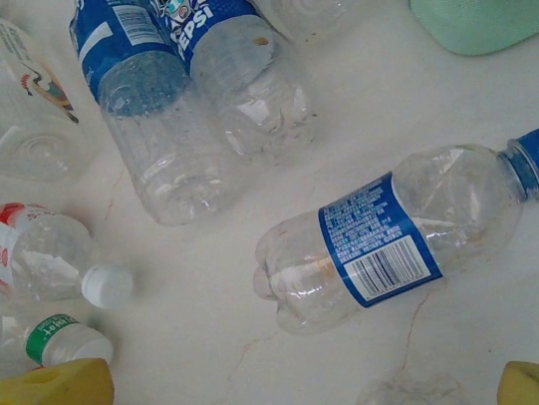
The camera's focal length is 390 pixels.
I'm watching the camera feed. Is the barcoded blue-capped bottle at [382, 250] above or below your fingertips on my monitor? In the photo, the barcoded blue-capped bottle at [382, 250] is above the fingertips.
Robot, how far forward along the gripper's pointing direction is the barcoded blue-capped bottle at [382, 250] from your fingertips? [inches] I'd say 3.4 in.
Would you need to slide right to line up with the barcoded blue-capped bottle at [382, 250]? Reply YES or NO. YES.
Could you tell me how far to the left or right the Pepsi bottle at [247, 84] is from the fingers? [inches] Something like 1.2 in to the left.
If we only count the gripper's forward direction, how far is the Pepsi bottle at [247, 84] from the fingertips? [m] 0.152 m ahead.
